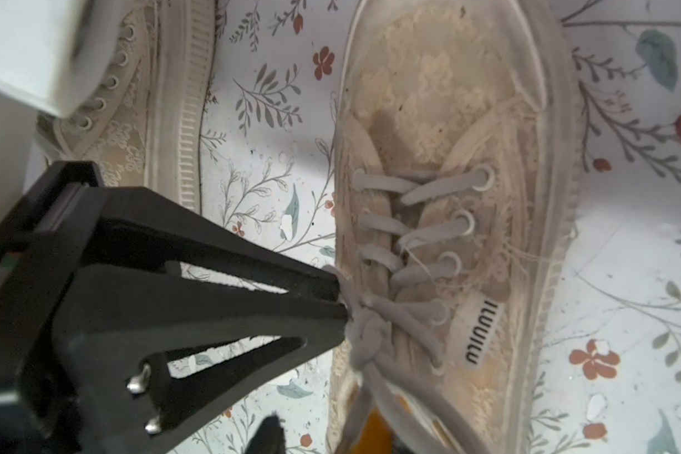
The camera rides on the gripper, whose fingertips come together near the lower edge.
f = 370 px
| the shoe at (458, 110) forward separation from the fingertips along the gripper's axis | 0.080 m. |
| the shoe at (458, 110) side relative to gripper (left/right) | Right. |
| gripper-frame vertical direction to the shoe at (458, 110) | Up. |
